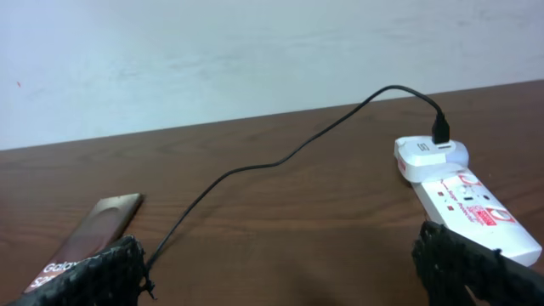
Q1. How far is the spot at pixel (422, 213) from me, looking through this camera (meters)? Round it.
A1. 0.30

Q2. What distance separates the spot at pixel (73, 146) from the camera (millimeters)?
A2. 689

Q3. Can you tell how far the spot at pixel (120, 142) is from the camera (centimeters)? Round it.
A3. 65

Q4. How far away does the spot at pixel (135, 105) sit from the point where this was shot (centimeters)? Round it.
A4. 65

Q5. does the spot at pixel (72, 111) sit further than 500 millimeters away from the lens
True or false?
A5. true

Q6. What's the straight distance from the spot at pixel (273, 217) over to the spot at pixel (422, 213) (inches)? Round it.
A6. 7

